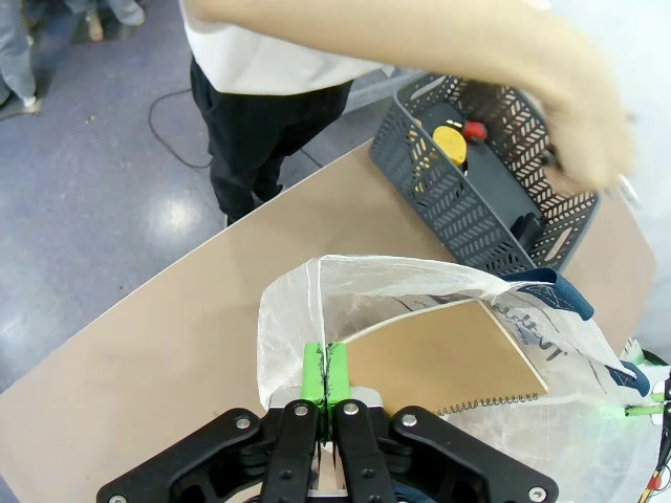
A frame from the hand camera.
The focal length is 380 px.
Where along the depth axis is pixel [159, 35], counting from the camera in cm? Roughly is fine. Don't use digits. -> one hundred forty-eight centimetres
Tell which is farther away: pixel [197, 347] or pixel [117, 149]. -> pixel [117, 149]
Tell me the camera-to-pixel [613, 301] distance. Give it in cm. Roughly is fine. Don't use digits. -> fifty-nine centimetres
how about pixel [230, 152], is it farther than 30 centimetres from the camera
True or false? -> true
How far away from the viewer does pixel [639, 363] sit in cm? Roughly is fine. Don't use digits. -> seventy centimetres
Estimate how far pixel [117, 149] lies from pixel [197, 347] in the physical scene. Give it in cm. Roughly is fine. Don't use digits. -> one hundred twenty-six centimetres
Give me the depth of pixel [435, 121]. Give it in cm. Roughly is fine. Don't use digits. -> fifty-seven centimetres
